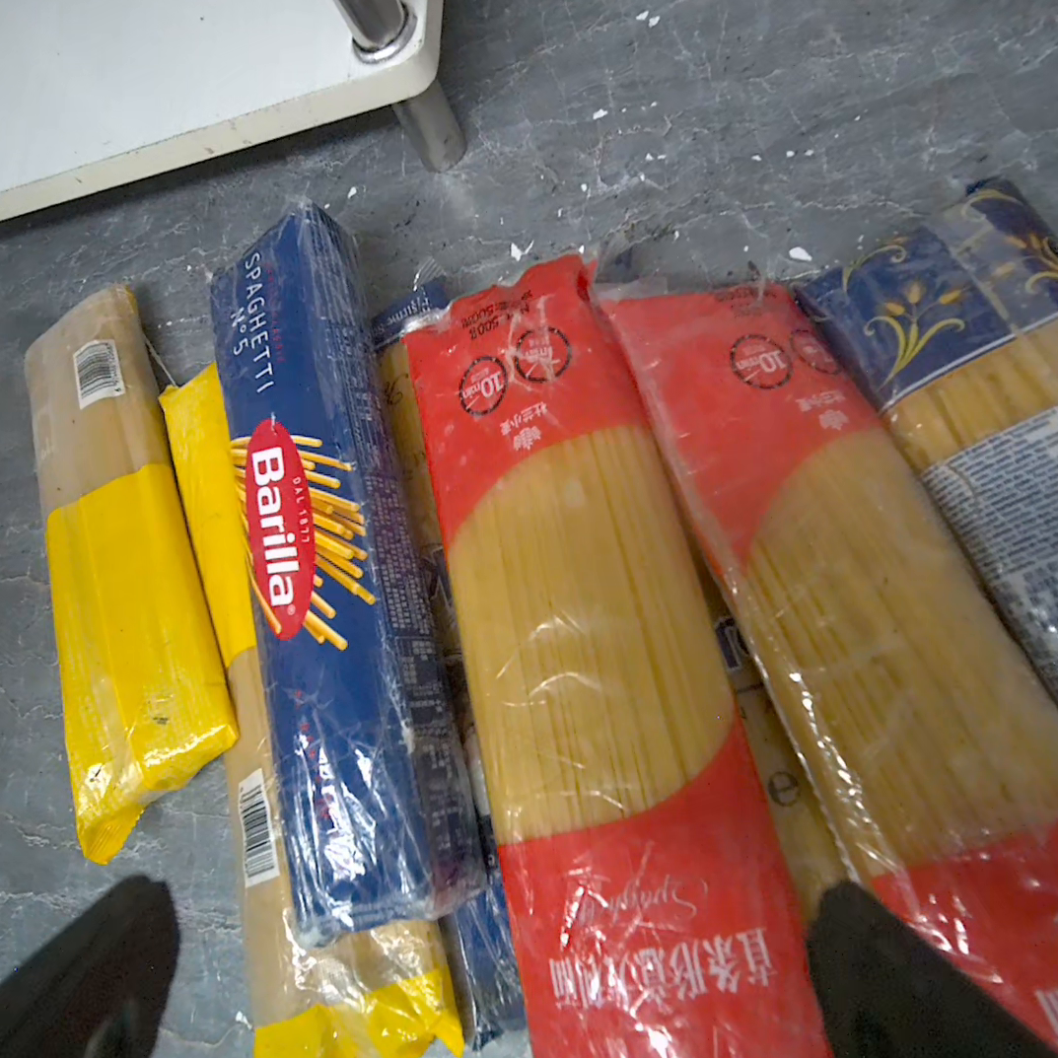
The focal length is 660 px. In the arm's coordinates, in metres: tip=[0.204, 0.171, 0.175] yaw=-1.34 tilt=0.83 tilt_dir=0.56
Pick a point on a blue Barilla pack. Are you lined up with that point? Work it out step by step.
Blue Barilla pack: pixel (371, 766)
Spot straight below the gripper: (609, 826)
Gap right in the image ≈ -0.073 m
Gap up in the image ≈ 0.015 m
Image right, in the arm's axes = (cos(yaw), sin(yaw)) = (cos(-1.34), sin(-1.34)) = (0.229, -0.973)
Image up, in the arm's axes = (-sin(yaw), cos(yaw)) = (0.973, 0.229)
Move = gap right × image right + gap up × image up = -0.073 × (0.229, -0.973) + 0.015 × (0.973, 0.229) = (-0.002, 0.074) m
New position = tip + move = (0.204, 0.171) + (-0.002, 0.074) = (0.202, 0.245) m
Distance to move = √((-0.002)² + 0.074²) = 0.074 m
Lined up (within 0.02 m)? 0.074 ≥ 0.02, so no
